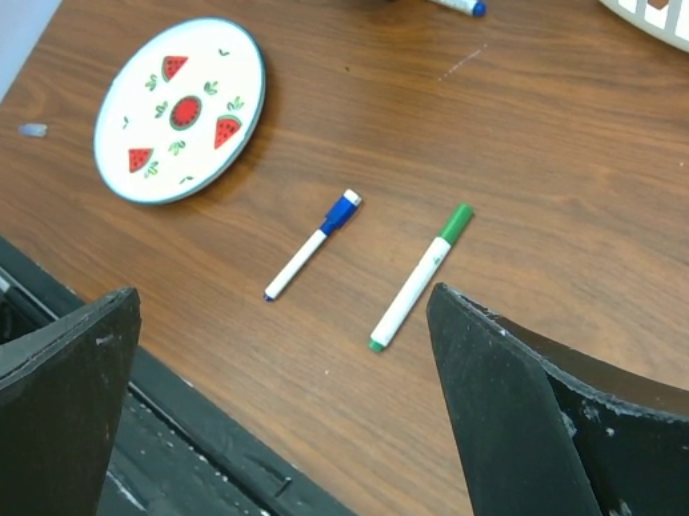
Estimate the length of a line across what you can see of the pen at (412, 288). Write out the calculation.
Physical size: about 12.3 cm
Edge pixels: (373, 350), (466, 206)
Size in the image = sqrt((466 - 373)^2 + (350 - 206)^2) = 171 px
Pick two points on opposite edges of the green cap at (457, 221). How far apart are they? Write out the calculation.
Physical size: about 2.9 cm
Edge pixels: (445, 239), (468, 206)
Size in the image = sqrt((468 - 445)^2 + (239 - 206)^2) = 40 px
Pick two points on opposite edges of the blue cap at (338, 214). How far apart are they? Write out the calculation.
Physical size: about 3.9 cm
Edge pixels: (325, 232), (356, 194)
Size in the image = sqrt((356 - 325)^2 + (232 - 194)^2) = 49 px
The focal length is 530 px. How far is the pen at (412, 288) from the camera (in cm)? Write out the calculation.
Depth = focal length * physical size / size in the image = 530 * 12.3 / 171 = 38.1 cm
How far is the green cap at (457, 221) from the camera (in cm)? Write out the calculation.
Depth = focal length * physical size / size in the image = 530 * 2.9 / 40 = 38.4 cm
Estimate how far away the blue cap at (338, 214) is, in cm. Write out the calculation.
Depth = focal length * physical size / size in the image = 530 * 3.9 / 49 = 42.2 cm
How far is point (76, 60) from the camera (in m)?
0.662
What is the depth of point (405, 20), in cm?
45.8
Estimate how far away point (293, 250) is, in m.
0.436
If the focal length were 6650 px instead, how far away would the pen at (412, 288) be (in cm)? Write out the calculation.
Depth = focal length * physical size / size in the image = 6650 * 12.3 / 171 = 478.3 cm
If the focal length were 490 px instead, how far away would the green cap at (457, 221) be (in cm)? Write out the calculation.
Depth = focal length * physical size / size in the image = 490 * 2.9 / 40 = 35.5 cm
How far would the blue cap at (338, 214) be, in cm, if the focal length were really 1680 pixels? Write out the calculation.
Depth = focal length * physical size / size in the image = 1680 * 3.9 / 49 = 133.7 cm
